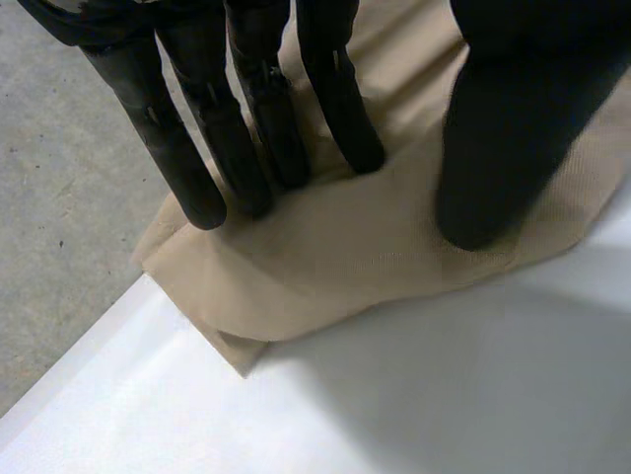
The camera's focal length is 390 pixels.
Distance of the point at (x=70, y=386) from the lens? Use a full sentence. Seen from the camera, the point at (x=70, y=386) lies at a depth of 34.7 cm.
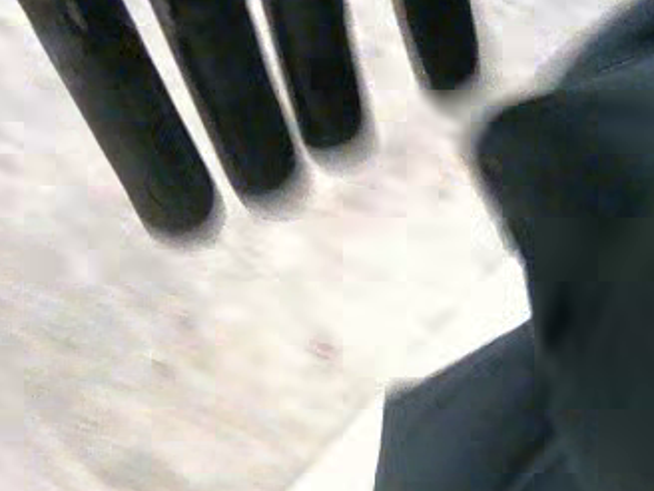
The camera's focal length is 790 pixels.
Distance of the point at (x=339, y=188) from the lens? Use a full sentence. Seen from the camera, the point at (x=339, y=188) lies at a depth of 73.7 cm.
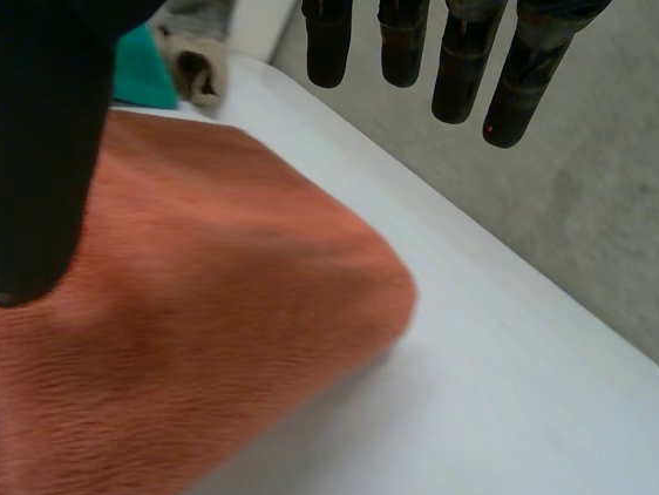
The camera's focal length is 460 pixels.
Distance of the point at (x=239, y=56) from the lens? Use a full sentence. Seen from the camera, the point at (x=239, y=56) lies at a depth of 83.3 cm.
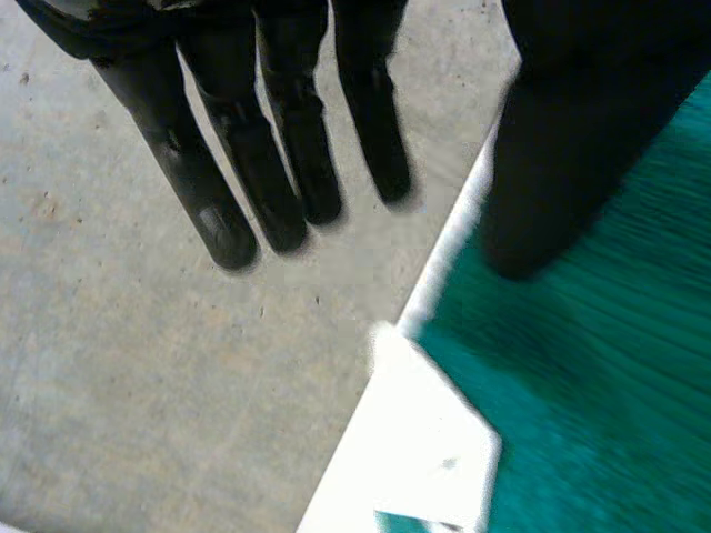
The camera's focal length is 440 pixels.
Distance of the point at (x=20, y=147) from the lens? Use a full sentence. Seen from the camera, the point at (x=20, y=147) lies at a depth of 46.5 cm.
